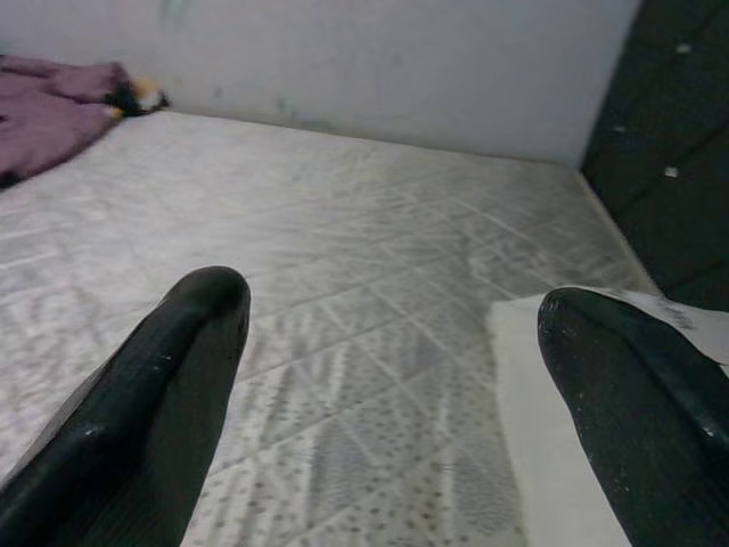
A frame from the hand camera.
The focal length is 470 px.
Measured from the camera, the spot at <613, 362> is 7.6 centimeters away.
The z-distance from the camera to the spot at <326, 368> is 58.3 centimeters.
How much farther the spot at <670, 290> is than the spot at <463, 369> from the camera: 14.6 centimeters.
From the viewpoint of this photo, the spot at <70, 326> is 60.3 centimeters away.
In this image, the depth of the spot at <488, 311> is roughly 70.9 centimeters.
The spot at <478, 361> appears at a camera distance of 62.0 centimeters.
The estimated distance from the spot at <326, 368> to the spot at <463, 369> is 17.8 centimeters.
